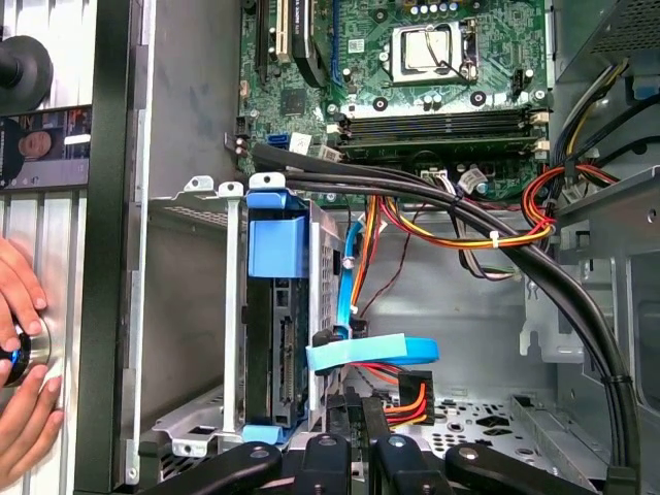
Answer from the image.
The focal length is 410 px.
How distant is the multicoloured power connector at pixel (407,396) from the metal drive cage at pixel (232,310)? 9.1 centimetres or so.
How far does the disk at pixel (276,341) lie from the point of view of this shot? I'd say 18.6 centimetres.
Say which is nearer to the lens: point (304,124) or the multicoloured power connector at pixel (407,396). The multicoloured power connector at pixel (407,396) is nearer the lens.
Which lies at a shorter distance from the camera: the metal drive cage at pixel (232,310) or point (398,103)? The metal drive cage at pixel (232,310), I think.
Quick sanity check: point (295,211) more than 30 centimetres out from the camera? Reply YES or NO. NO.
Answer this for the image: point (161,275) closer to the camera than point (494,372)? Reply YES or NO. YES.
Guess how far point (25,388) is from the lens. I'd estimate 35.8 centimetres.
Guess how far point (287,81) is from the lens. The camera is 33.9 centimetres from point (287,81).
